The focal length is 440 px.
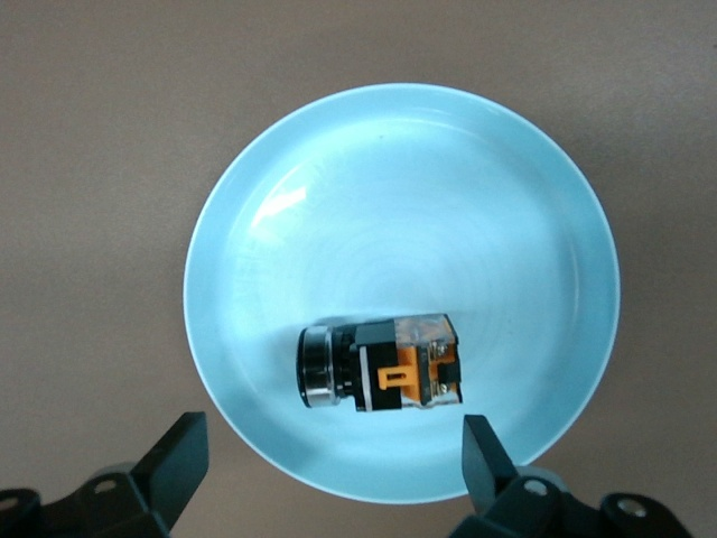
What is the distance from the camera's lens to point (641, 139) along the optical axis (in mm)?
187

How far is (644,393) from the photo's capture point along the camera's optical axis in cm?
21.0

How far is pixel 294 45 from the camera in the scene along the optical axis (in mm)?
183

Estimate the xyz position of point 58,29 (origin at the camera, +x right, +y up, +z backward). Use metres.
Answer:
(-0.130, 0.104, -0.185)

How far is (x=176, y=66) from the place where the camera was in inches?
7.33

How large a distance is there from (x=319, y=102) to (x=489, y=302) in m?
0.113

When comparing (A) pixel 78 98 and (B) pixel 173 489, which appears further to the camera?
(A) pixel 78 98

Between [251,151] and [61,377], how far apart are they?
0.153m

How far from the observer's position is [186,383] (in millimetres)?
216

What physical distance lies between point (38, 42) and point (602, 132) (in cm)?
24.6

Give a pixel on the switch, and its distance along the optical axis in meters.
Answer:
(381,365), 0.175 meters

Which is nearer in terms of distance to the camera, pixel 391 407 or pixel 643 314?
pixel 391 407

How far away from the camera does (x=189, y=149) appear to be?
0.634ft

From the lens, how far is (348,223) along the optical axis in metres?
0.192

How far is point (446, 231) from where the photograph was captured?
19.2 centimetres

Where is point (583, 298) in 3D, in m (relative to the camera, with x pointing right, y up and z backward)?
(0.097, -0.011, -0.190)

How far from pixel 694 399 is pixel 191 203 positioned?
258 millimetres

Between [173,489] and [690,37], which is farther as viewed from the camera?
[690,37]
